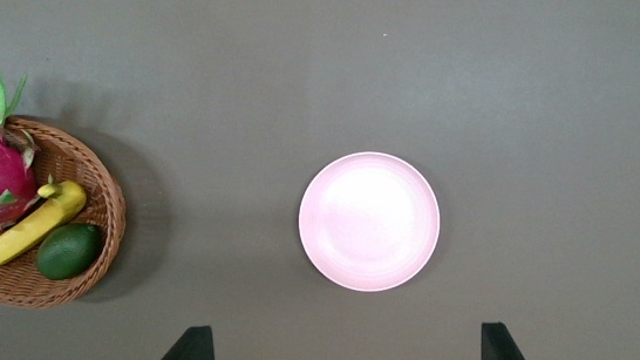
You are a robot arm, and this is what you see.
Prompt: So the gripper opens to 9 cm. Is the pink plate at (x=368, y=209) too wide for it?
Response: yep

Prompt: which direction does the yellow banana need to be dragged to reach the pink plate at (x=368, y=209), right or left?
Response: right

